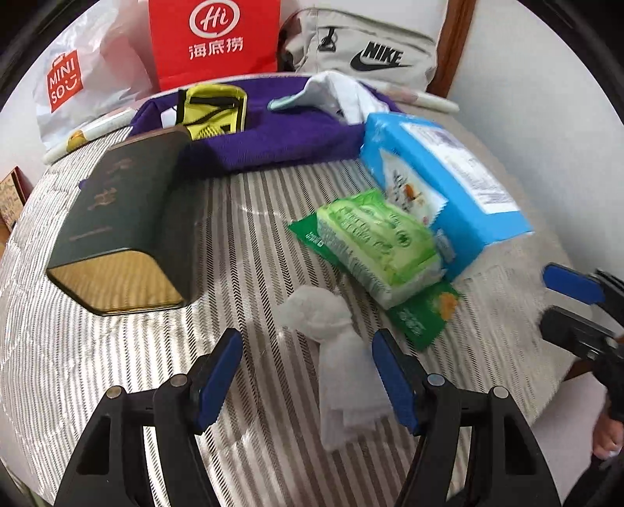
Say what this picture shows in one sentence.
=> Black grippers with blue pads are held over a striped cloth surface holding a dark book-like item, a purple cloth, a knotted white cloth and green and blue packages, with shopping bags behind them.
Which is the far one, the dark tin at pixel (124, 218) or pixel (401, 200)? Answer in JSON.
=> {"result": "pixel (401, 200)"}
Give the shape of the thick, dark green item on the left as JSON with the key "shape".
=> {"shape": "rectangular block with rounded corners"}
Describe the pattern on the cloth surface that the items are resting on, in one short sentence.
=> It has light and dark stripes.
